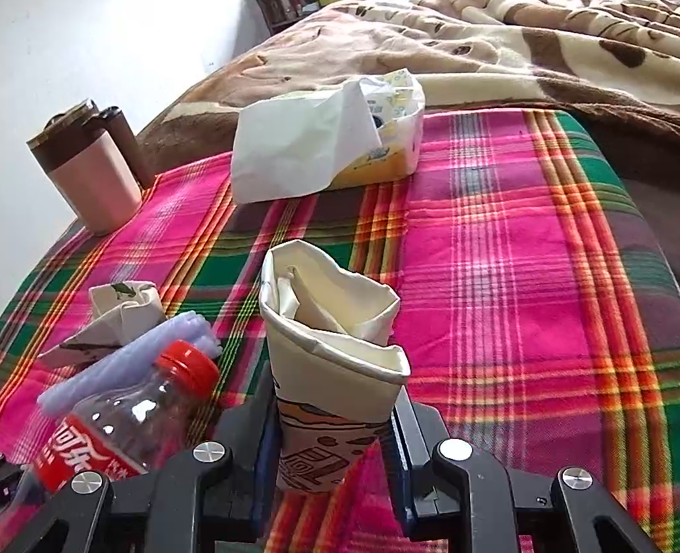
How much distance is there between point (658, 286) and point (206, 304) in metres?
0.26

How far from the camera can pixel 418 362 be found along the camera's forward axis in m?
0.18

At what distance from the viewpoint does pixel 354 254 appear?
0.24 metres

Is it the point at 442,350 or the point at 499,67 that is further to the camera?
the point at 499,67

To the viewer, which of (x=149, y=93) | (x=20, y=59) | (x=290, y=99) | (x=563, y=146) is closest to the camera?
(x=563, y=146)

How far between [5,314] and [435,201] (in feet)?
1.44

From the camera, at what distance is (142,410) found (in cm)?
14.7

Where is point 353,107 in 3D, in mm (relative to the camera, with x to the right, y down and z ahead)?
(9, -104, 238)

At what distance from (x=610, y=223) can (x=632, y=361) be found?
0.09 metres

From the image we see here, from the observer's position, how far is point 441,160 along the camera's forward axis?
28.8cm

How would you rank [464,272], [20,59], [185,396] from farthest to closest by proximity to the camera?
[20,59] > [464,272] > [185,396]

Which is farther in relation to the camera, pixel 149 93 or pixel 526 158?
pixel 149 93

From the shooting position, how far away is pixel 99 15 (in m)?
1.10

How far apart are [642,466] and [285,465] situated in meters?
0.13

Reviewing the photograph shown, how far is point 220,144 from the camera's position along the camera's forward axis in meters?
0.55

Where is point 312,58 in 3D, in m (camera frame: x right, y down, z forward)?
(-0.055, -0.458, 0.772)

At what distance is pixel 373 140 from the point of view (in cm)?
22.3

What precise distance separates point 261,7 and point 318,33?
1.43 metres

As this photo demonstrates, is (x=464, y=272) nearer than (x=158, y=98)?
Yes

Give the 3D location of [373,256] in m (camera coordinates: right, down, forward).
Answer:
(0.020, -0.011, 0.237)

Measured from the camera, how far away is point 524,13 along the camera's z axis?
668 millimetres

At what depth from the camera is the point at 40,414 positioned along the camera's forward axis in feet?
0.72

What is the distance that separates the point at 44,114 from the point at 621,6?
1.61m
